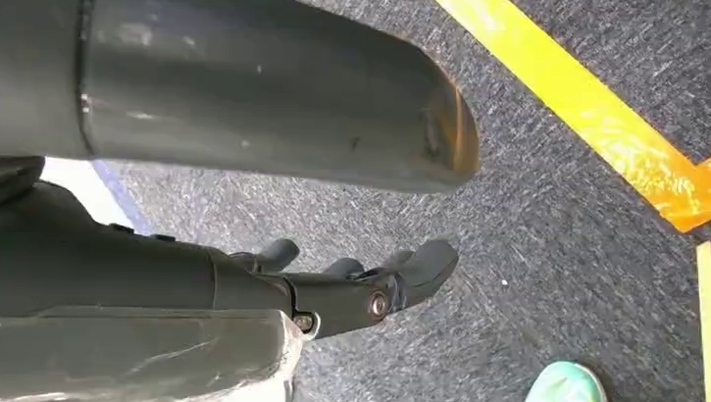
* **camera depth of the surface at (655, 75):** 51 cm.
* **depth at the grey carpet at (561, 223):** 62 cm.
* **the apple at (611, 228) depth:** Not in this picture.
* **distance from camera to the surface at (342, 386):** 102 cm.
